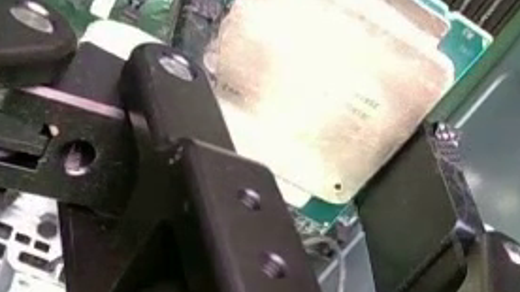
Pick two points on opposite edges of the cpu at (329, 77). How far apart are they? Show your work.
Actual size ≈ 4.4 cm
Edges: (226, 7), (410, 132)
Apparent size = √((410 − 226)² + (132 − 7)²) = 222 px
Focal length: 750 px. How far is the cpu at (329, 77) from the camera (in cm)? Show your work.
Depth = focal length × actual size ÷ apparent size = 750 × 4.4 ÷ 222 = 14.9 cm
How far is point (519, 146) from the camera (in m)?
0.270
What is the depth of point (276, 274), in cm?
8.4
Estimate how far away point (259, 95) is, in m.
0.146
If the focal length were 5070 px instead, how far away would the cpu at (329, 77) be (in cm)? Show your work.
Depth = focal length × actual size ÷ apparent size = 5070 × 4.4 ÷ 222 = 100.5 cm
